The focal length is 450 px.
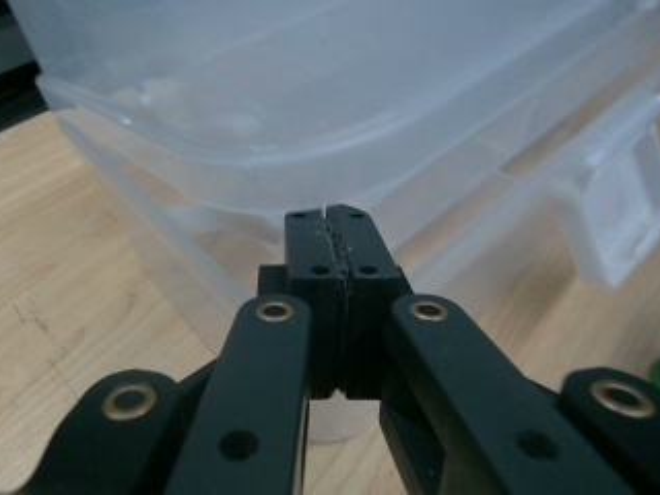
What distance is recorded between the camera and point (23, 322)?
0.23 m

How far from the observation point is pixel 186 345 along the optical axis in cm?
22.5

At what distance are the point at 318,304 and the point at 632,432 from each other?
0.05 meters

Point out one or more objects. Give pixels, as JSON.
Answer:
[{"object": "lid", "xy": [316, 114]}]

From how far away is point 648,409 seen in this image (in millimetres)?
59

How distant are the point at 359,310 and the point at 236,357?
29 millimetres

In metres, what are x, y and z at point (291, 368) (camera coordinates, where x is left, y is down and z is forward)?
(0.006, 0.017, 0.064)

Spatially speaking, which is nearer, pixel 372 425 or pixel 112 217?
pixel 372 425

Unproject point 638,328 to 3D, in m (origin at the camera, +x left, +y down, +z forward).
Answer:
(-0.152, 0.041, 0.235)

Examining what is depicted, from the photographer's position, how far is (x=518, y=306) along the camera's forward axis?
0.799 feet

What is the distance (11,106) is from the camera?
65.42 inches

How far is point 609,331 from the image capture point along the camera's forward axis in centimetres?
23.4

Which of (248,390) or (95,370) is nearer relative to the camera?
(248,390)

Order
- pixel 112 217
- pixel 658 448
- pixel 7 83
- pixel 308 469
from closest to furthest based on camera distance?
pixel 658 448
pixel 308 469
pixel 112 217
pixel 7 83

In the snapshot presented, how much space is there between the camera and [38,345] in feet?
0.73

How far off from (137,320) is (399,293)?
0.19 meters

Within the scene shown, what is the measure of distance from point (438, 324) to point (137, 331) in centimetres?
19.8

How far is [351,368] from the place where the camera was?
89 millimetres
